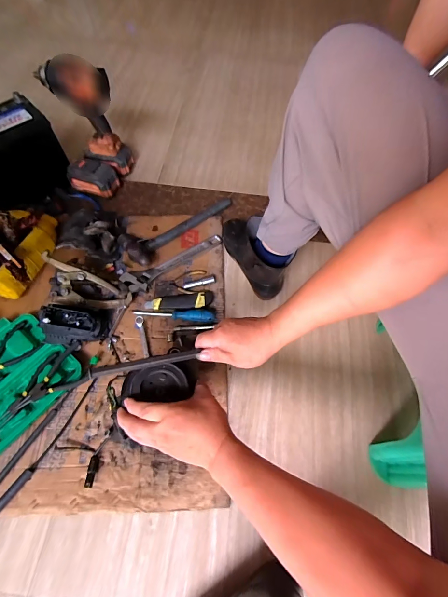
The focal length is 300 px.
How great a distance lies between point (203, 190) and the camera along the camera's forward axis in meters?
0.917

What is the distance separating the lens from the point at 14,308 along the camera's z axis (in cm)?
72.9

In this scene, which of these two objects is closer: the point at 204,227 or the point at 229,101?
the point at 204,227

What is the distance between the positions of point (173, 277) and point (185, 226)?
14.4 cm

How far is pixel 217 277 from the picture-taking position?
2.508 feet

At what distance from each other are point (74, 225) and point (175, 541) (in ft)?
2.409

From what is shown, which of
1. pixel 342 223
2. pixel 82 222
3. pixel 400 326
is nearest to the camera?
pixel 400 326

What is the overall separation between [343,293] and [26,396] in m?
0.645

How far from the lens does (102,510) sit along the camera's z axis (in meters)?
0.555

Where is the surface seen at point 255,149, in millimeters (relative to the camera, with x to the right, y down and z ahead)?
(108, -508, 1019)

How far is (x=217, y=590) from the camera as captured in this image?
0.495 meters

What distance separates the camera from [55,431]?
611 mm

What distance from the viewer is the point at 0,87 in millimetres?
1275

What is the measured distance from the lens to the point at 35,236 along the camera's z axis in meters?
0.720

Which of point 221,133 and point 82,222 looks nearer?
point 82,222

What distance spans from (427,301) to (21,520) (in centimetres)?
75.3

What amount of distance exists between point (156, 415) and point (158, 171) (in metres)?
0.782

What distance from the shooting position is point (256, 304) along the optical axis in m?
0.752

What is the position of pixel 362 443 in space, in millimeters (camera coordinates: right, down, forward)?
(282, 295, 610)

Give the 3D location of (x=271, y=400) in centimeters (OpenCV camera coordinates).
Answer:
(10.3, 22.0, 64.9)

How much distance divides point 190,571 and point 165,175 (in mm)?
945

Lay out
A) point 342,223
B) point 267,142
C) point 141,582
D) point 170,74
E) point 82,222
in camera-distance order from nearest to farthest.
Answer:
point 342,223 < point 141,582 < point 82,222 < point 267,142 < point 170,74

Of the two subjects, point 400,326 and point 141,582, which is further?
point 141,582
